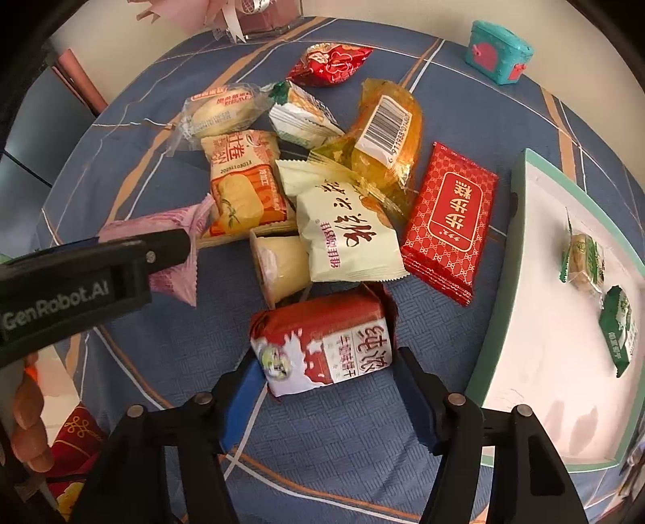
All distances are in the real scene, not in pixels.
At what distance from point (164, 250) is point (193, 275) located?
26 mm

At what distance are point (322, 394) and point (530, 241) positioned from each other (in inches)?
7.37

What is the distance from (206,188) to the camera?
17.3 cm

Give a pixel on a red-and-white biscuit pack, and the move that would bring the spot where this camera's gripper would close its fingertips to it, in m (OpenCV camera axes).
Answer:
(322, 343), offset (-0.003, -0.011, -0.024)

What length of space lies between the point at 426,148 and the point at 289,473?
25.3 cm

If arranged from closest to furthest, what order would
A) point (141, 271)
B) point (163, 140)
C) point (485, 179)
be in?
point (141, 271)
point (485, 179)
point (163, 140)

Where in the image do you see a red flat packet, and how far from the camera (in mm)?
(451, 217), 142 mm

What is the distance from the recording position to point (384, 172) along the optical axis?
13.1 cm

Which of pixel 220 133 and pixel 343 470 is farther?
pixel 220 133

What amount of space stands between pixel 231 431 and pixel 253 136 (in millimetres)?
173

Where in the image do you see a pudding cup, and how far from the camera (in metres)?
(278, 265), 0.119 metres

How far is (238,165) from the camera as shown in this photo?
0.449 feet

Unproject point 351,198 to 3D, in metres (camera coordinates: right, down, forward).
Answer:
(0.014, -0.048, 0.135)

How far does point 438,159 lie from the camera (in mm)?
156

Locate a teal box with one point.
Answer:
[498,53]

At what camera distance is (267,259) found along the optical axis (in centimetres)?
11.8

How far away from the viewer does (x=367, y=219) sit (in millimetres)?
128

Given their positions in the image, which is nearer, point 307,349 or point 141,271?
point 141,271

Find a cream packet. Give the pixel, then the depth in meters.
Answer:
(346, 233), 0.116 meters

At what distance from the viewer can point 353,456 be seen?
0.121 meters

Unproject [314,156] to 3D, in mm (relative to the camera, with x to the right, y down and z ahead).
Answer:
(-8, -76, 134)

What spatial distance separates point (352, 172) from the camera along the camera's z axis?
13.9 cm

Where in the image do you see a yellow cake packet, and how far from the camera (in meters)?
[386,133], 0.122 meters
